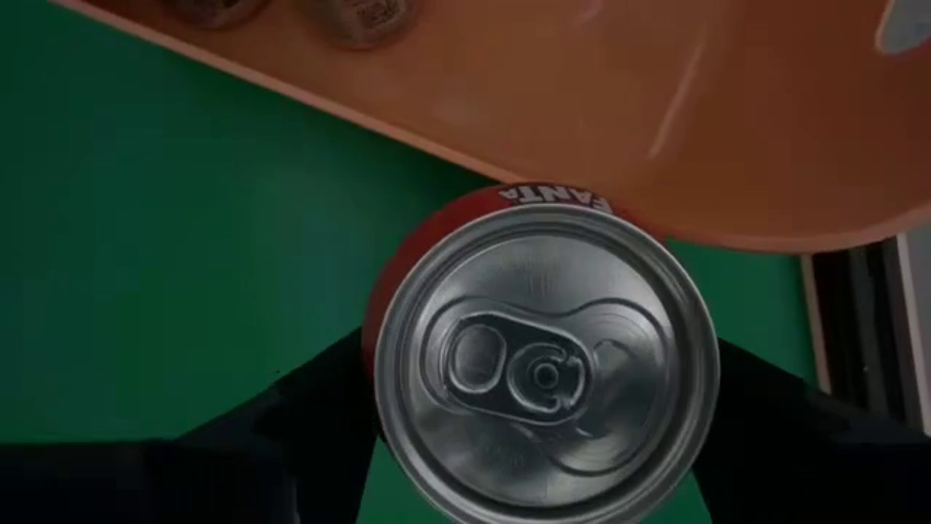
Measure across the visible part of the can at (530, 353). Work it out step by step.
Actual span ≈ 5.8 cm
Endpoints: (364, 353), (716, 353)
Span in pixels = 716 - 364 = 352 px
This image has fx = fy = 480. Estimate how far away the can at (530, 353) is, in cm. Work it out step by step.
Depth = focal length * actual span / span in pixels = 480 * 5.8 / 352 = 7.9 cm
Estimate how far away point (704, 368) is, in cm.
7.7
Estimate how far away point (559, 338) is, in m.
0.078
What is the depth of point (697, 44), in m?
0.187
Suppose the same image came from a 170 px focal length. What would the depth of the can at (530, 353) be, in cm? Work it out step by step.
Depth = focal length * actual span / span in pixels = 170 * 5.8 / 352 = 2.8 cm
